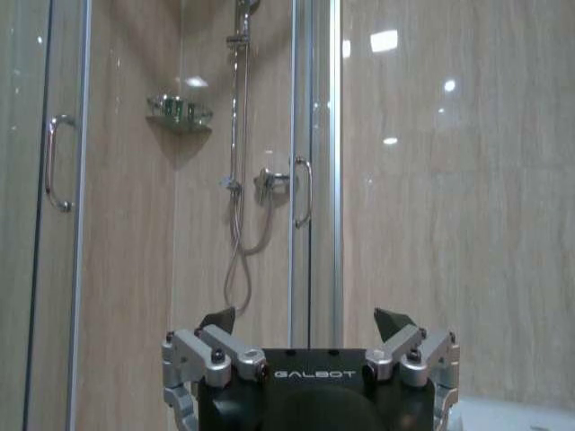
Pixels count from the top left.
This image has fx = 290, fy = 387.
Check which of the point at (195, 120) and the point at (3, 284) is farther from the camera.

Between the point at (195, 120) and the point at (3, 284), the greater distance from the camera belongs to the point at (195, 120).

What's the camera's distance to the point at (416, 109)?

The point at (416, 109) is at a depth of 118.5cm.

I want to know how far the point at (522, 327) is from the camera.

The estimated depth of the point at (522, 327) from the camera is 102.0cm.

